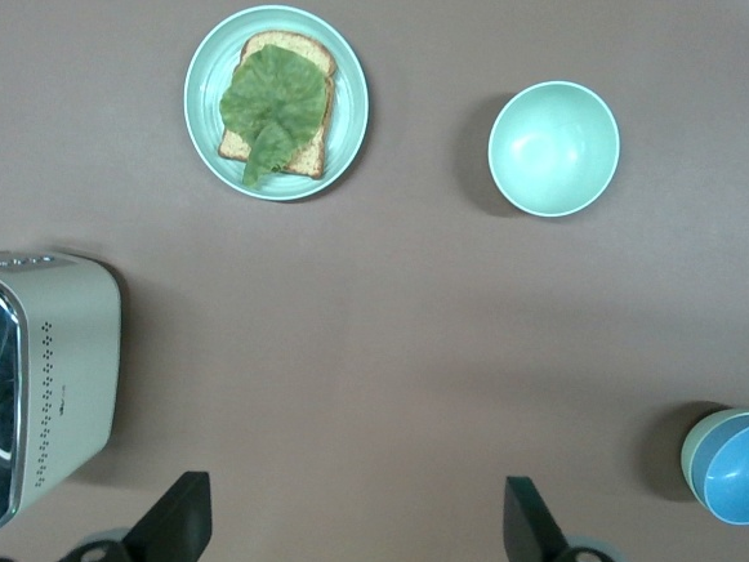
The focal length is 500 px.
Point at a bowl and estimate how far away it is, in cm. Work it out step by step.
Location: (556, 138)
Endpoints: (554, 81), (554, 215)
Size in the image = 215 - 81 = 134 px
Physical size: about 13.5 cm
Distance from the camera = focal length * physical size / size in the image = 500 * 13.5 / 134 = 50.4 cm
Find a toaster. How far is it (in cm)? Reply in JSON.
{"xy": [45, 308], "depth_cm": 45.6}
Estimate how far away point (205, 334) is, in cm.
60.7
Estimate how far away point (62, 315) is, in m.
0.48
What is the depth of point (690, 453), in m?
0.58
